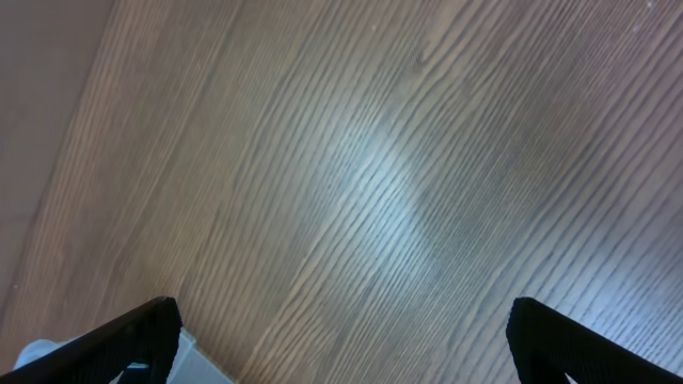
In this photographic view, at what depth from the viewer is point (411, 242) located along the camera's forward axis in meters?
0.34

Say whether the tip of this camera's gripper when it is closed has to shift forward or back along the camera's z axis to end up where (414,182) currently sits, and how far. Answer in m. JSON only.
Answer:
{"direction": "forward", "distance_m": 0.240}

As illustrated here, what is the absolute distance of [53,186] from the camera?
0.48 metres

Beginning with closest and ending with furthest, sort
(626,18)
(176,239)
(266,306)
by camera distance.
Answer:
(626,18)
(266,306)
(176,239)

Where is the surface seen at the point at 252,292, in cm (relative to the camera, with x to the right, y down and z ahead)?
(-9.8, 11.7, 39.5)

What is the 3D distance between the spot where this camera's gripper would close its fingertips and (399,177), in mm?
256

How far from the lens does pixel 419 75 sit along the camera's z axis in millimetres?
327

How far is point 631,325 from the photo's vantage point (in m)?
0.29

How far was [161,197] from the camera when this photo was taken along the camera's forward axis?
423 mm

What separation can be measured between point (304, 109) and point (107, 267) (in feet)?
1.13

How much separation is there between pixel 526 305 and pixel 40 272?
636 mm

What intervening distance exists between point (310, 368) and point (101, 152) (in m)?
0.38

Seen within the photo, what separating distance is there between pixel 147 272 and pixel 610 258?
0.50m

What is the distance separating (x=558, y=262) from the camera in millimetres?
303

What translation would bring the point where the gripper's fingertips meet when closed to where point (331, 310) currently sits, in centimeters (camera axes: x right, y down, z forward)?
(-0.7, 9.3, 27.3)

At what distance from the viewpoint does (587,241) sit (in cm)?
29.6

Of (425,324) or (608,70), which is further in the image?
(425,324)

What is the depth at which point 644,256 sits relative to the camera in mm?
285

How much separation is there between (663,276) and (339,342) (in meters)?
0.29

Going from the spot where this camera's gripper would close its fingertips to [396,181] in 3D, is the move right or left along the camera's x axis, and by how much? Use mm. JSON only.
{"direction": "right", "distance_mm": 57}

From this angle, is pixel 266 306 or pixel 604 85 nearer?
pixel 604 85

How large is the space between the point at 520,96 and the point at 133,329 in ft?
1.07

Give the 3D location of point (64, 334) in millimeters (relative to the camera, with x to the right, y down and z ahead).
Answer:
(-390, 205, 489)

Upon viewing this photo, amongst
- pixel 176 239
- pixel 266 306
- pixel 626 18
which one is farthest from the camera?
pixel 176 239

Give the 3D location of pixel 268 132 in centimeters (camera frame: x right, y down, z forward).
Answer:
(-7.6, -6.3, 37.6)

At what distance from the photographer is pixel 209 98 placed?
0.40 m

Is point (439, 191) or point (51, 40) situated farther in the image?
point (51, 40)
